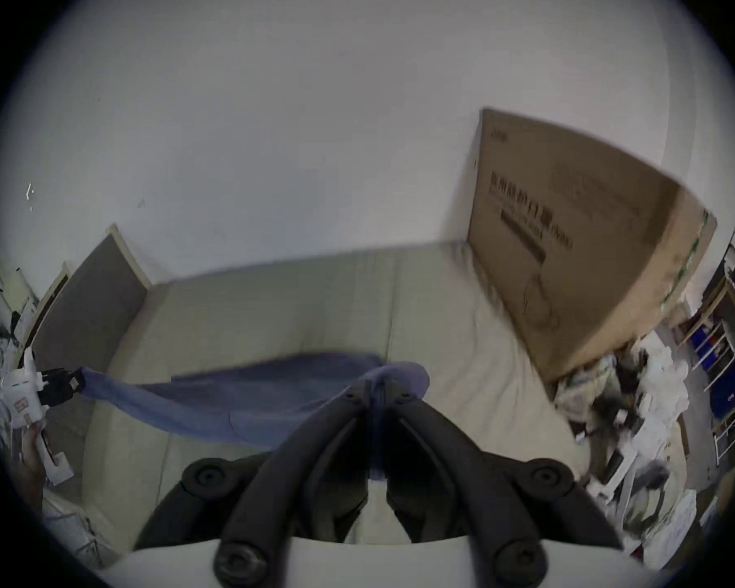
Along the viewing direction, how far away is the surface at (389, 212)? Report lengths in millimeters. approx. 743 mm
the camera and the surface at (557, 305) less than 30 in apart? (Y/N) Y
